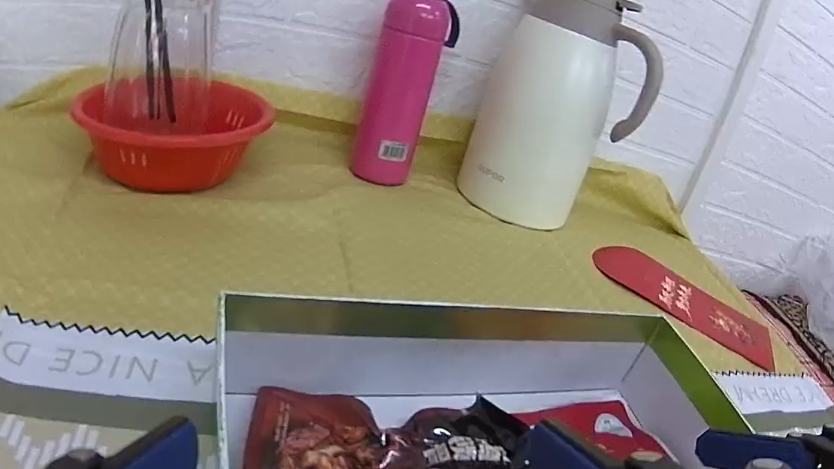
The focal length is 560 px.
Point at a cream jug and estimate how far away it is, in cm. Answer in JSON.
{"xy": [552, 105], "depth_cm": 50.5}
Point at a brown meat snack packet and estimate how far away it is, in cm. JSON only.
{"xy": [312, 466], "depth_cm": 22.8}
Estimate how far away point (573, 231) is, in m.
0.59
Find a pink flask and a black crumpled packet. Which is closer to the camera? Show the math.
Pink flask: at (406, 86), depth ≈ 51.4 cm
Black crumpled packet: at (469, 451), depth ≈ 25.8 cm
Depths: 25.8 < 51.4
Closer: black crumpled packet
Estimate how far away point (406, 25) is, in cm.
48.1
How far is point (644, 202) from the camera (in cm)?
67.6
